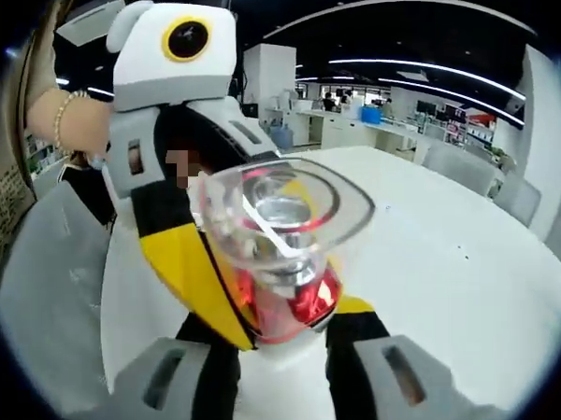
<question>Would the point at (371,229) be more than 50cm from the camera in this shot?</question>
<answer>Nope.</answer>
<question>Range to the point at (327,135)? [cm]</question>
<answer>Roughly 287.7cm.</answer>
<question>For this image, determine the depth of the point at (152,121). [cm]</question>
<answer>Roughly 8.0cm.</answer>
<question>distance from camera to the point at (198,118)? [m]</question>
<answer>Roughly 0.099m.</answer>
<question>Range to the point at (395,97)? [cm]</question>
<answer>Roughly 451.2cm.</answer>
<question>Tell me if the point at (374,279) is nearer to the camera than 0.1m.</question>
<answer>Nope.</answer>
